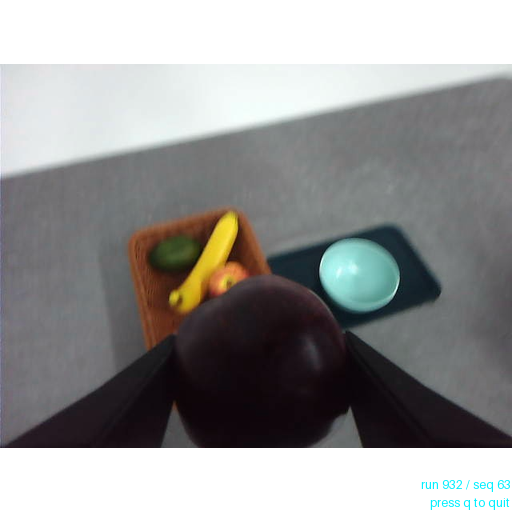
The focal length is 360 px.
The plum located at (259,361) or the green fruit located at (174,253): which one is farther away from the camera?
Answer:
The green fruit
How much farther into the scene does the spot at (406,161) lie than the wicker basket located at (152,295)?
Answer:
241 mm
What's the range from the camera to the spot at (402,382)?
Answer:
87 mm
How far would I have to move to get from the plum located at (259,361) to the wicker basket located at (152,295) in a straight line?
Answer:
492 mm
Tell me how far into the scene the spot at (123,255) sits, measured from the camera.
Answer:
641 mm
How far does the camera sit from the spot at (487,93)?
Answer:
948 mm
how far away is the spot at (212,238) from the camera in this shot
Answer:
591 mm
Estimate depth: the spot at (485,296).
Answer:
615 mm
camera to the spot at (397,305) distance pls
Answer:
600 mm
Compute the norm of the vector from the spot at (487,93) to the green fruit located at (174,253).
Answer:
918 mm
